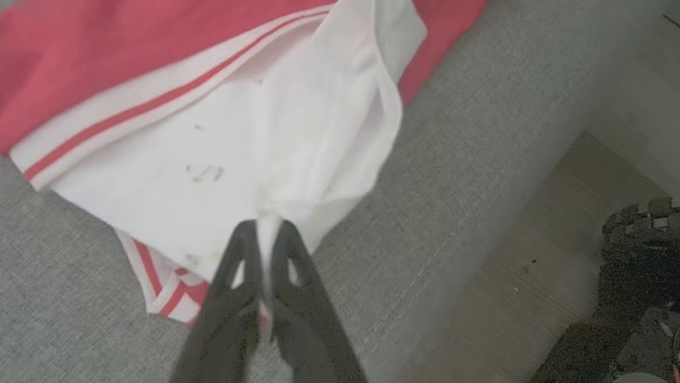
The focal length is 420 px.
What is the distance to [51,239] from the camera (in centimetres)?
15.1

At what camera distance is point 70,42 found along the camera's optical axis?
0.466ft

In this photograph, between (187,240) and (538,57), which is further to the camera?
(538,57)

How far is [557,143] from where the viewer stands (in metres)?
0.264

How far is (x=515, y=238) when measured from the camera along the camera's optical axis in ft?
2.058

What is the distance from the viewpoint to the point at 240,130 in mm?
154

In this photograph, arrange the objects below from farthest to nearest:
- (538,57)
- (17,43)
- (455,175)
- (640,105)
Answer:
(640,105)
(538,57)
(455,175)
(17,43)

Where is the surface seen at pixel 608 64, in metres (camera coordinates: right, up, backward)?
(0.162, 0.078, -0.286)

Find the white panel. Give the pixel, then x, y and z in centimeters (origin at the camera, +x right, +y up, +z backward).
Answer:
(265, 151), at (-2.6, 1.4, -14.8)

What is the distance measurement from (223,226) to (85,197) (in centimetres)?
5.4

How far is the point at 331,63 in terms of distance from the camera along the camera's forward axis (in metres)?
0.146

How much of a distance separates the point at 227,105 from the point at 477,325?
1.679ft

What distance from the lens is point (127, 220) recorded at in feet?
0.466

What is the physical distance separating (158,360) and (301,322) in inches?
4.32

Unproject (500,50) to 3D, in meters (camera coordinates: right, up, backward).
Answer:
(0.084, 0.075, -0.241)

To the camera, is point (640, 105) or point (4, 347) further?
point (640, 105)

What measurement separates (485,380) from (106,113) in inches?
21.89

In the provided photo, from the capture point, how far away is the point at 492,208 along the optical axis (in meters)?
0.235
